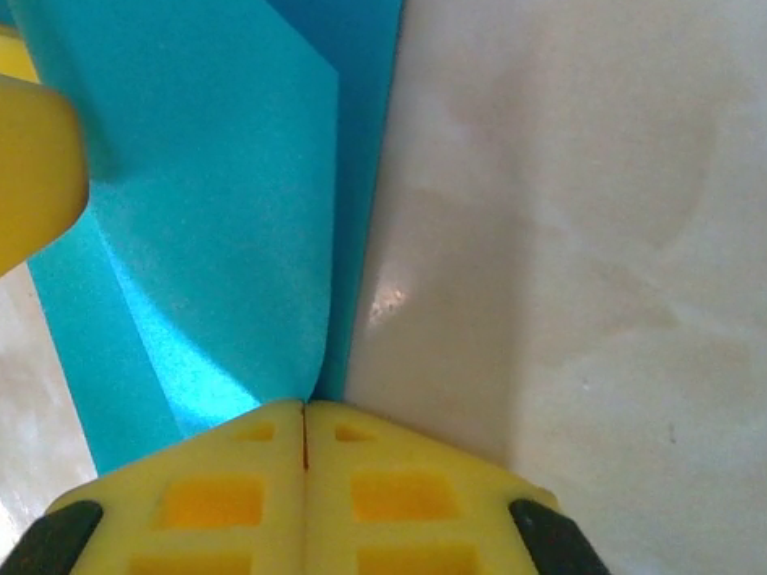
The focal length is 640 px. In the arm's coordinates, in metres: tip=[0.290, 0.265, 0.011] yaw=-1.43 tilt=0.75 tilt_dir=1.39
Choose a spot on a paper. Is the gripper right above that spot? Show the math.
Paper: pixel (234, 170)
Where the gripper would land: (311, 428)
Offset right in the picture ≈ -0.010 m
Offset up in the picture ≈ 0.039 m
Picture right, in the arm's axes = (cos(yaw), sin(yaw)) = (cos(-1.43), sin(-1.43)) = (0.140, -0.990)
Picture up, in the arm's axes = (-sin(yaw), cos(yaw)) = (0.990, 0.140)
Move = offset right × picture right + offset up × picture up = -0.010 × (0.140, -0.990) + 0.039 × (0.990, 0.140) = (0.037, 0.015) m
Target = tip + move = (0.290, 0.265) + (0.037, 0.015) = (0.327, 0.280) m
Length of the move = √(0.037² + 0.015²) = 0.040 m
Lined up (within 0.02 m)? 0.040 ≥ 0.02, so no
